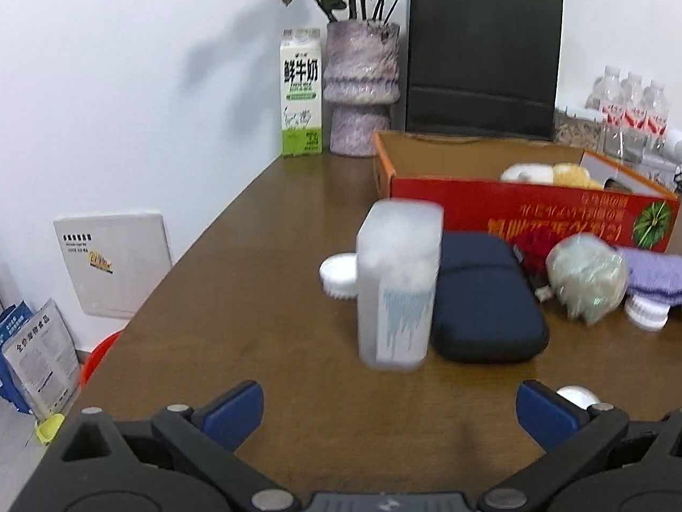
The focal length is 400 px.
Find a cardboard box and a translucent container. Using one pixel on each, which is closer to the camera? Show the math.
Cardboard box: at (501, 208), depth ≈ 33.8 cm
Translucent container: at (398, 249), depth ≈ 19.6 cm
Compare the depths: 19.6 < 33.8
Closer to the camera: translucent container
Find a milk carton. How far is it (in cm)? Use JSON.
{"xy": [300, 45], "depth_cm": 58.1}
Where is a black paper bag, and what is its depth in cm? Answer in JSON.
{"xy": [484, 47], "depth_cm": 56.4}
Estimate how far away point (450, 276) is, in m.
0.278
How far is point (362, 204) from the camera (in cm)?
47.1
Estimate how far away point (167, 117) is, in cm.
72.4
